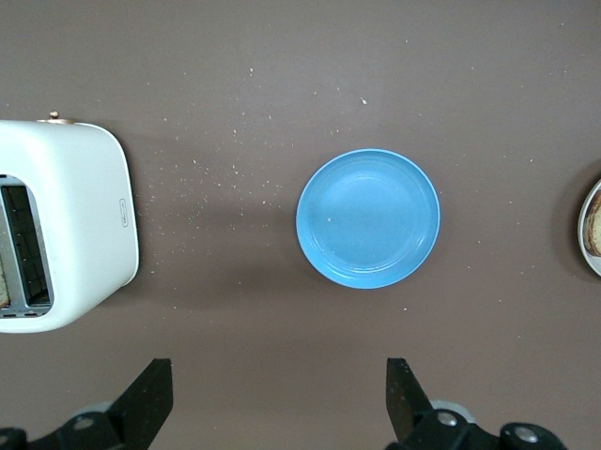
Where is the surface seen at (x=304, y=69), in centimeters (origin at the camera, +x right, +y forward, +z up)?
(0.1, 47.8, 21.0)

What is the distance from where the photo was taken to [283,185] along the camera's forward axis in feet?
1.683

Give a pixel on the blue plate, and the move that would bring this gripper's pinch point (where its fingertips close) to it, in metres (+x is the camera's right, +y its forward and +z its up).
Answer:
[367,218], offset (0.101, 0.354, 0.076)

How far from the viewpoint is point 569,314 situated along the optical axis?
56.3cm

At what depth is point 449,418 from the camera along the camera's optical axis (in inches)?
4.05

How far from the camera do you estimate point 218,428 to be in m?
0.608

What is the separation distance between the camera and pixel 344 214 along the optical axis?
0.518 meters

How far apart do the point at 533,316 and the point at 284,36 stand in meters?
0.554

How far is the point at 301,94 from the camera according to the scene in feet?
1.591

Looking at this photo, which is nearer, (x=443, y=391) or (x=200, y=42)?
(x=200, y=42)

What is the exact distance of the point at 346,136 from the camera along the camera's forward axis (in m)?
0.498

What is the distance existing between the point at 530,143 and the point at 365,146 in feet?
0.753

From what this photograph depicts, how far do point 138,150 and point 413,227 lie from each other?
1.308 feet

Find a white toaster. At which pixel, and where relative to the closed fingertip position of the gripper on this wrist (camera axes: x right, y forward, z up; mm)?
(84, 225), offset (-227, 228, 66)

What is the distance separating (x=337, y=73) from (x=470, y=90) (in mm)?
180

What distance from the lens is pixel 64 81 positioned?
0.477 meters

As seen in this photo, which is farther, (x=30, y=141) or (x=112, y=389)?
(x=112, y=389)

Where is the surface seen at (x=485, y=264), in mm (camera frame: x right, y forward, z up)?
(272, 543, -54)

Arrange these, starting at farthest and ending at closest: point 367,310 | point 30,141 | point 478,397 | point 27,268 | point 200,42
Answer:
point 478,397 → point 367,310 → point 200,42 → point 27,268 → point 30,141
